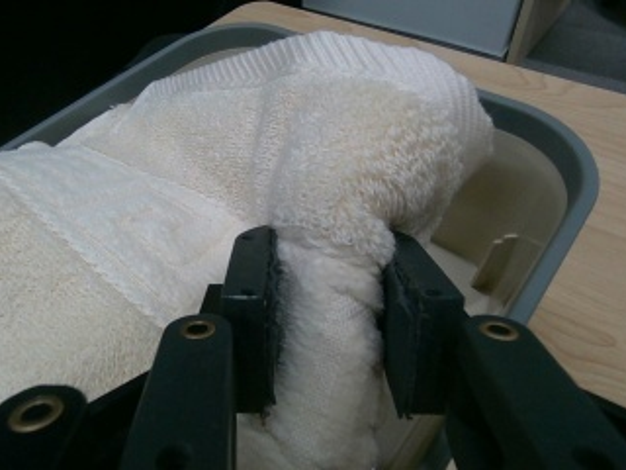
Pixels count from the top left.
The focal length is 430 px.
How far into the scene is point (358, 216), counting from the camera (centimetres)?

8.5

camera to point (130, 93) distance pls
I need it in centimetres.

19.8

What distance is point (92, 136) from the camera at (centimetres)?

14.5

